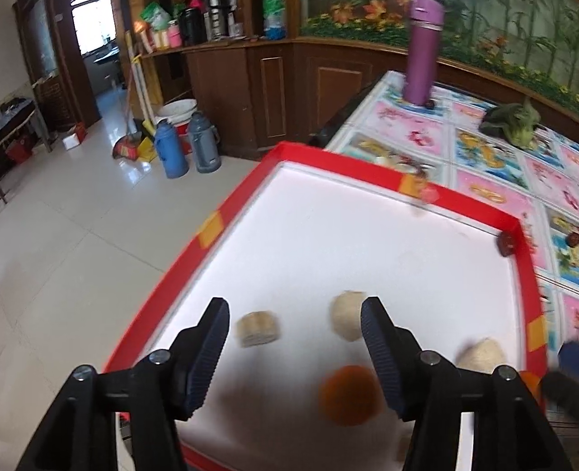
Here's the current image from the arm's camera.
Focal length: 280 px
the surface at (x=230, y=164) farther than the surface at (x=378, y=168) by:
1.39 meters.
the surface at (x=299, y=94) distance to camera:
1.38 meters.
the surface at (x=220, y=103) camera range:
1.43 meters.
the surface at (x=258, y=126) depth:
1.48 meters.
the surface at (x=230, y=164) distance from the surface at (x=258, y=126):
0.30 meters.
the surface at (x=178, y=137) z distance from camera:
1.46 meters.
the surface at (x=219, y=120) camera distance:
1.53 meters.
the surface at (x=219, y=120) ↔ the surface at (x=220, y=103) distance:
0.12 meters.
